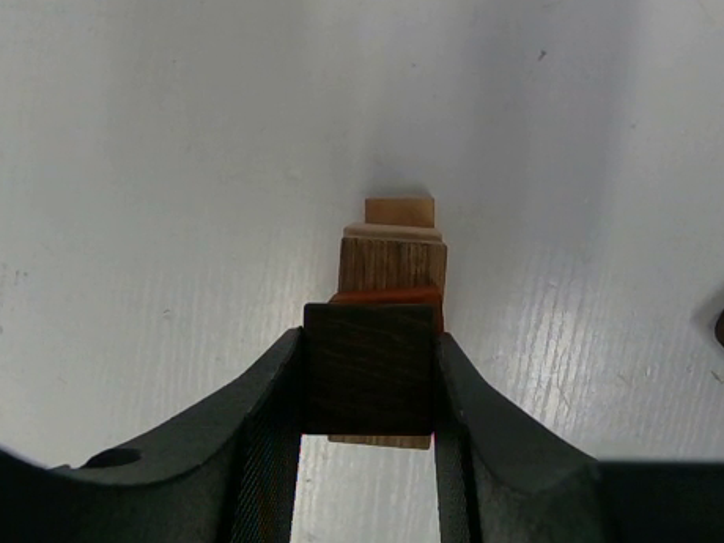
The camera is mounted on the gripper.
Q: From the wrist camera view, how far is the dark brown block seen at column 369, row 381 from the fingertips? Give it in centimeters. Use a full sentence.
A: The separation between the fingertips and the dark brown block seen at column 369, row 381 measures 1.4 cm.
